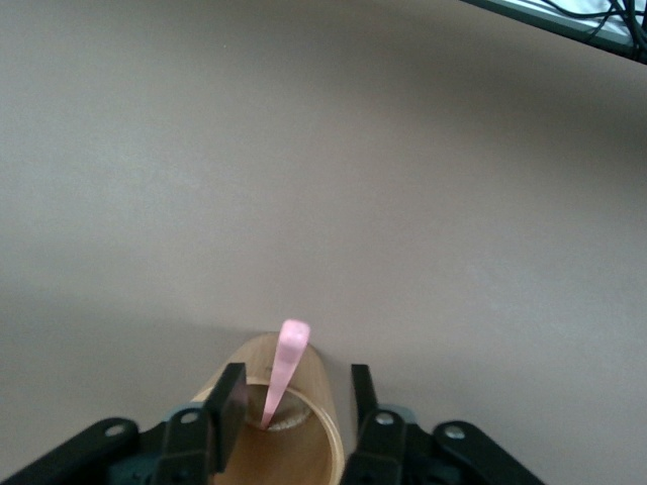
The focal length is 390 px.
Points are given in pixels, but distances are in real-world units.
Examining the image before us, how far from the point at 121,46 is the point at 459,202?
0.988ft

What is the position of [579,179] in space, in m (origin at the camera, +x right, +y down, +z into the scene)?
(0.211, -0.054, 0.322)

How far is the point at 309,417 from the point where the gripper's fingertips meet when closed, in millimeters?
142

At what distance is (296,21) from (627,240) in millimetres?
328

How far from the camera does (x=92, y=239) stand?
0.30m

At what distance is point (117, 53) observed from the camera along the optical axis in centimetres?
31.3

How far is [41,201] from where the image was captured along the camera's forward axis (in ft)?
1.00

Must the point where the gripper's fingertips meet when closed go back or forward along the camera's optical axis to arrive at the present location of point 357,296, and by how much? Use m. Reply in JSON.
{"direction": "forward", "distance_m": 0.147}

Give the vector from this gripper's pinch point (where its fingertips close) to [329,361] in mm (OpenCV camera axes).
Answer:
(13, 32, 144)

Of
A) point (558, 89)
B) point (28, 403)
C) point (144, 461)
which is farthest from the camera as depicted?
point (558, 89)

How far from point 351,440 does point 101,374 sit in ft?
0.66

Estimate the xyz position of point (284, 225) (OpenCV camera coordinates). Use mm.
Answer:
(-33, -15, 311)

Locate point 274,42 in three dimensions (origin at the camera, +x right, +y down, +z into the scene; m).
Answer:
(-0.042, -0.165, 0.318)

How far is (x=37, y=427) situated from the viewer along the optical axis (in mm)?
297

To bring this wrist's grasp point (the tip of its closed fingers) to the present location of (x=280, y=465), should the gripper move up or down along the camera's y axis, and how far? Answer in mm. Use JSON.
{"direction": "down", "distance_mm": 80}

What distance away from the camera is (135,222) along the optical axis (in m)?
0.31

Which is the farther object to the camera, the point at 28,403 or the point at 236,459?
the point at 28,403

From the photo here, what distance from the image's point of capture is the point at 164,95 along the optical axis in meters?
0.31

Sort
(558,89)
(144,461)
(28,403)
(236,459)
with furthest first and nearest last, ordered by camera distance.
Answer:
(558,89), (28,403), (236,459), (144,461)

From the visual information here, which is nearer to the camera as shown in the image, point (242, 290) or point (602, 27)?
point (242, 290)

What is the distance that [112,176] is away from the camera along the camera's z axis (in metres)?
0.31

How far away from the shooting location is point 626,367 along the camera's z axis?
0.32 m

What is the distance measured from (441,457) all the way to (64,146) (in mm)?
342

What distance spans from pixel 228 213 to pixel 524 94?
0.26 meters

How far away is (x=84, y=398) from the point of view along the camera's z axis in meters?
0.30

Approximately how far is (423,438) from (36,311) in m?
0.32

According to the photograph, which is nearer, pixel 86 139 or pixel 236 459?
pixel 236 459
